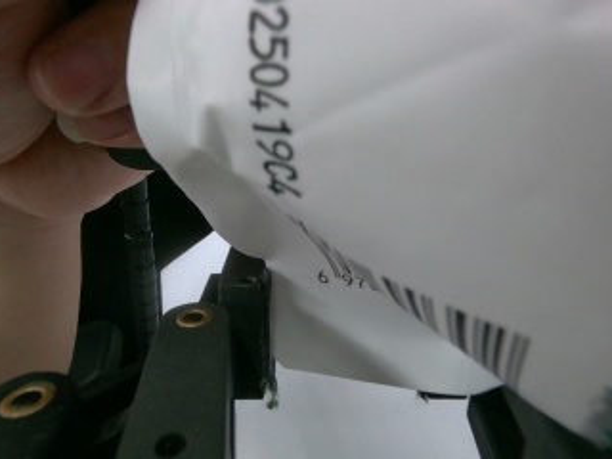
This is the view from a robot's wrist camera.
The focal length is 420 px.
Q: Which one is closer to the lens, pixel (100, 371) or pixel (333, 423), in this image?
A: Pixel (333, 423)
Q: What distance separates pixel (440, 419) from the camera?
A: 180 mm
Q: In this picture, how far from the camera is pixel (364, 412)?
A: 201 mm
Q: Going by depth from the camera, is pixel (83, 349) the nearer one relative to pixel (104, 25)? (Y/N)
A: N
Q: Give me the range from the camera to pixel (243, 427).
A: 234 mm
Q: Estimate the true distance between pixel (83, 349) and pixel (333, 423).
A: 230 mm
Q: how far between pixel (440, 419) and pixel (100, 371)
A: 246 mm
